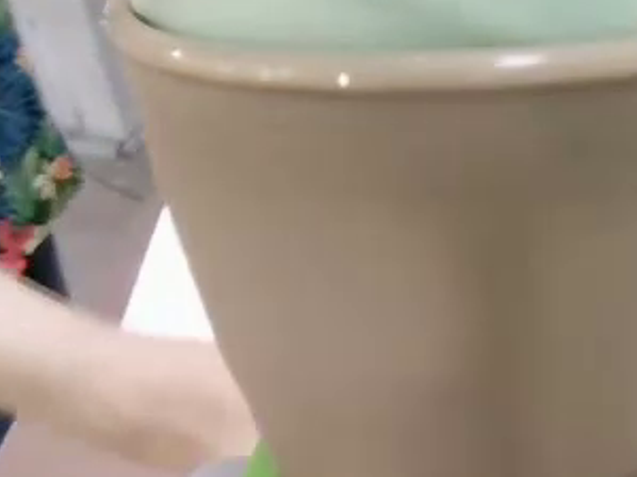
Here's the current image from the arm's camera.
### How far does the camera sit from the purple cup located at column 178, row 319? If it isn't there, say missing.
missing

### what's the real distance pixel column 463, row 386 to the tan cup located at column 503, row 303
If it isn't there, say missing.
about 0.010 m

### what is distance of pixel column 629, row 403 to the camera
about 0.067 m

